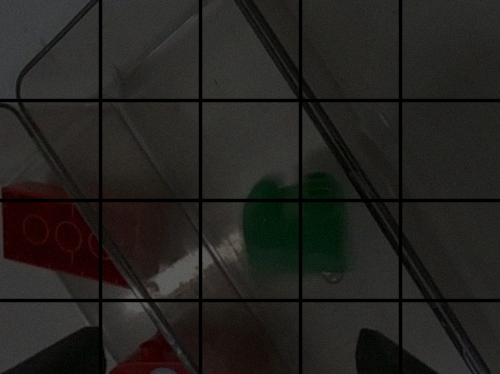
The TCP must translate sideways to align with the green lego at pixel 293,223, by 0.8 inches right.
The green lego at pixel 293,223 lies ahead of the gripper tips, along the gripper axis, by 2.5 inches.
